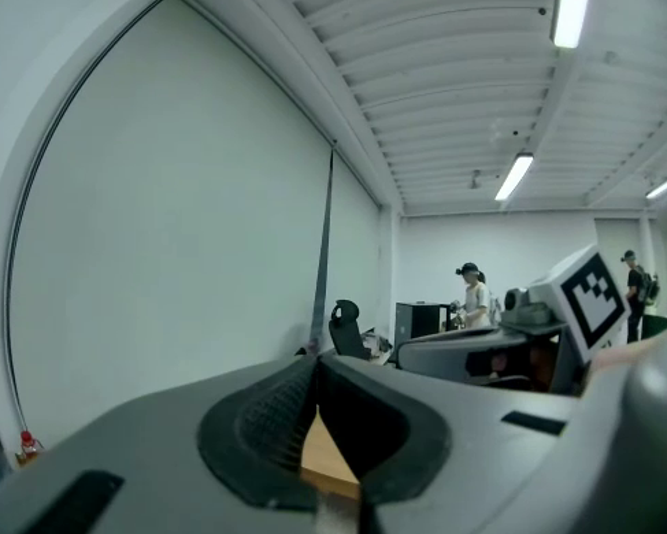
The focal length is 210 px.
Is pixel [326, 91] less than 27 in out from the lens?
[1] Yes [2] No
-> 2
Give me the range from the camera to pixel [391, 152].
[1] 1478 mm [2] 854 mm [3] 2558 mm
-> 3
